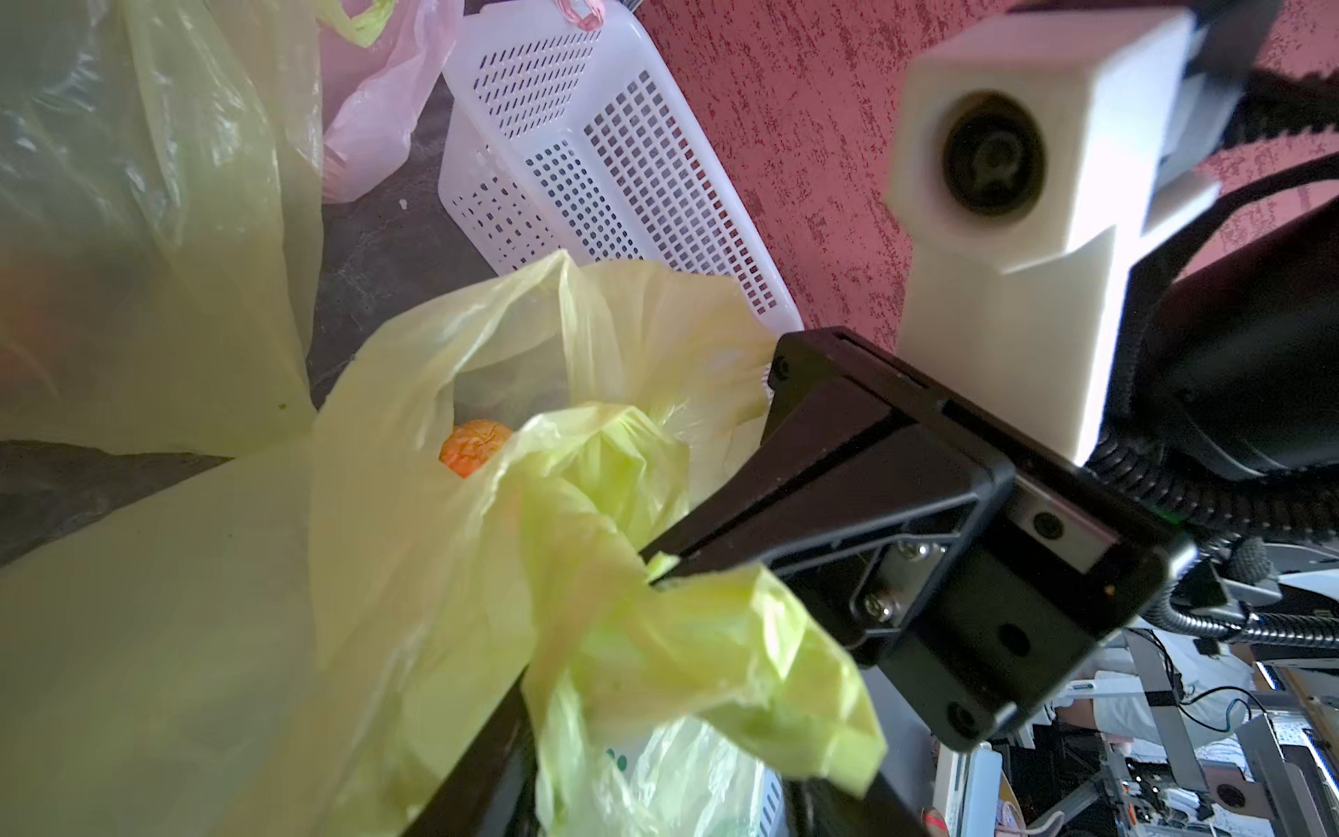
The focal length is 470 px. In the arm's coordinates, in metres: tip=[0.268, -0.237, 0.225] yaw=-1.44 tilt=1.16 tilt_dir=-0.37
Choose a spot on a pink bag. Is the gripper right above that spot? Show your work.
Pink bag: at (379, 82)
Where the gripper would land: (333, 674)
Error right in the image: about -0.073 m, after correcting for the viewing angle (in raw pixels, the point is right of the landing spot)
Error up in the image: about 0.226 m
Image right, in the arm's axes = (cos(yaw), sin(yaw)) = (cos(-1.44), sin(-1.44)) = (0.130, -0.991)
Image up, in the arm's axes = (-sin(yaw), cos(yaw)) = (0.991, 0.130)
Move = error right * image right + error up * image up = -0.073 * (0.130, -0.991) + 0.226 * (0.991, 0.130) = (0.214, 0.102) m
Goal = tip + move = (0.268, -0.237) + (0.214, 0.102) = (0.482, -0.135) m
Length of the move = sqrt(0.214^2 + 0.102^2) = 0.237 m
Lined up (within 0.02 m)? 0.237 >= 0.02, so no
